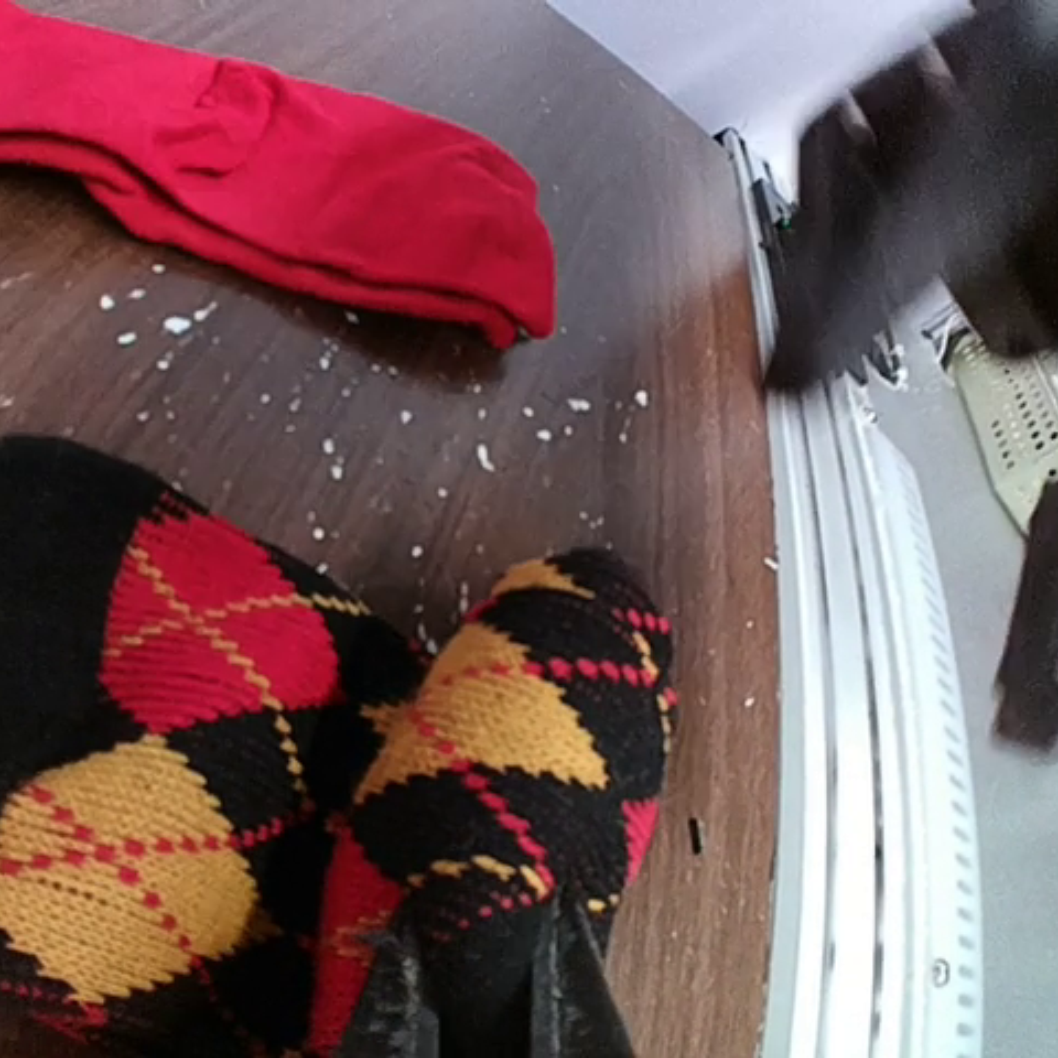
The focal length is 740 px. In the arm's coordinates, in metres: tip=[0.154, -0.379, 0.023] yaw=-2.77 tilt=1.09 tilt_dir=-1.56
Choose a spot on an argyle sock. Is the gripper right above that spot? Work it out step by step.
Argyle sock: pixel (71, 710)
Spot straight below the gripper: (483, 928)
Offset right in the picture ≈ -0.058 m
Offset up in the picture ≈ 0.022 m
Picture right, in the arm's axes = (cos(yaw), sin(yaw)) = (cos(-2.77), sin(-2.77)) = (-0.932, -0.363)
Picture up, in the arm's axes = (-sin(yaw), cos(yaw)) = (0.363, -0.932)
Move = offset right * picture right + offset up * picture up = -0.058 * (-0.932, -0.363) + 0.022 * (0.363, -0.932) = (0.062, 0.001) m
Target = tip + move = (0.154, -0.379) + (0.062, 0.001) = (0.216, -0.378) m
Distance to move = sqrt(0.062^2 + 0.001^2) = 0.062 m
Lined up (within 0.02 m)? 0.062 >= 0.02, so no
